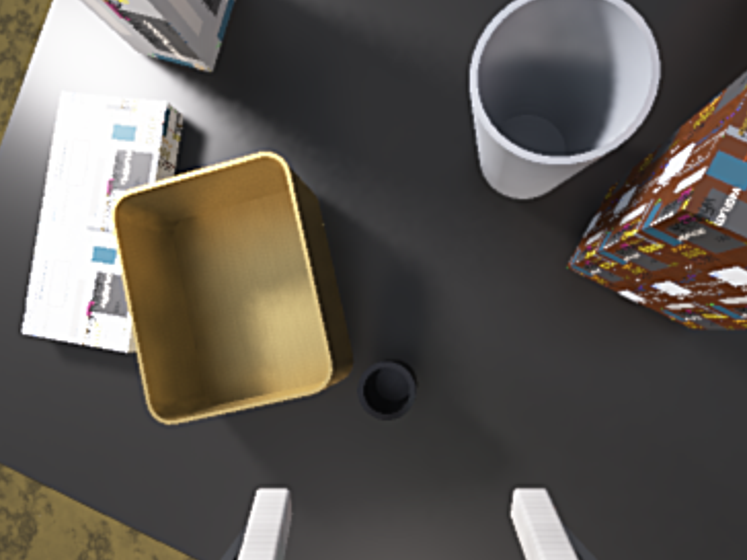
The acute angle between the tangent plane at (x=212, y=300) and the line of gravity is 90°.
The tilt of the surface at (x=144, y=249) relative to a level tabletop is 90°.
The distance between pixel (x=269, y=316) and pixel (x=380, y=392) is 8.4 cm.
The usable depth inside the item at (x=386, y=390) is 4.2 cm.
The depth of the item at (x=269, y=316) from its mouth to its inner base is 6.2 cm.
